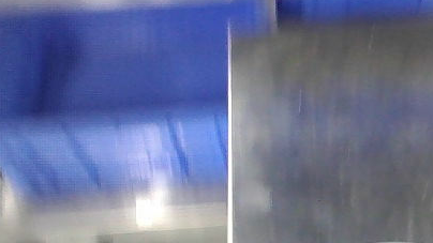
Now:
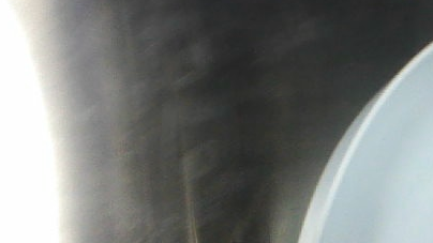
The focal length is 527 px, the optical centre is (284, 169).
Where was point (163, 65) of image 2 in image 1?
[345, 141]
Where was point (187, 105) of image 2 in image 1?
[358, 162]
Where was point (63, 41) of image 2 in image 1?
[293, 127]
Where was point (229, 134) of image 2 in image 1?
[382, 180]
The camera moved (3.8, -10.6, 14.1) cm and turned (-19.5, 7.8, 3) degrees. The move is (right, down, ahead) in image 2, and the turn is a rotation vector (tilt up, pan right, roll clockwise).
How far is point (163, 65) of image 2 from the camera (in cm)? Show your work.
In image 1: (345, 141)
Lens distortion: small
With the camera's turn undone = (345, 141) rotated by (19.5, -7.8, -3) degrees = (268, -51)
Disparity in y = -51 − 65 = -116 px
Pixels from centre = -51 − 169 = -220 px
Depth = (focal length × move down − pixels from centre × move ahead) / disparity = (527 × (-10.6) − (-220) × 14.1) / (-116) = (-5586.2 − (-3102)) / (-116) = -2484.2 / (-116) = 21.4 cm
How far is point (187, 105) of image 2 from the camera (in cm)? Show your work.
In image 1: (358, 162)
Lens distortion: small
With the camera's turn undone = (358, 162) rotated by (19.5, -7.8, -3) degrees = (282, -27)
Disparity in y = -27 − 105 = -132 px
Pixels from centre = -27 − 169 = -196 px
Depth = (focal length × move down − pixels from centre × move ahead) / disparity = (527 × (-10.6) − (-196) × 14.1) / (-132) = (-5586.2 − (-2763.6)) / (-132) = -2822.6 / (-132) = 21.4 cm
